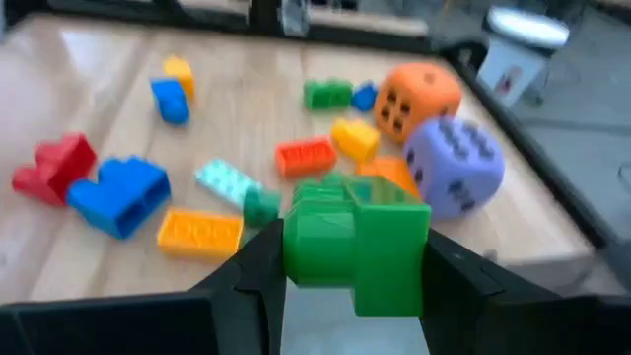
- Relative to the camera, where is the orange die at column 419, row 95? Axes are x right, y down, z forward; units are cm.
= [12.1, -9.9, 37.5]
